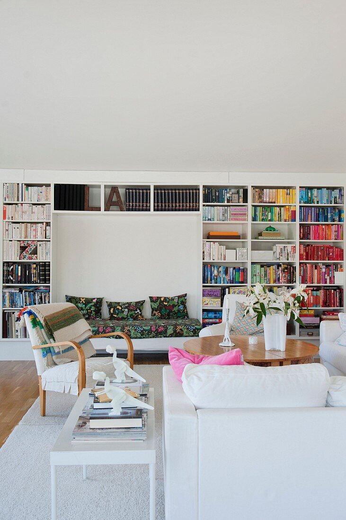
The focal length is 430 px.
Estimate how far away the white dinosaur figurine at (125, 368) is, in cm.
225.8
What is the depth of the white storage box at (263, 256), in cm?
605.5
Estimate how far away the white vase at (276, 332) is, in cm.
359.6
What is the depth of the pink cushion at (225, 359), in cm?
210.9
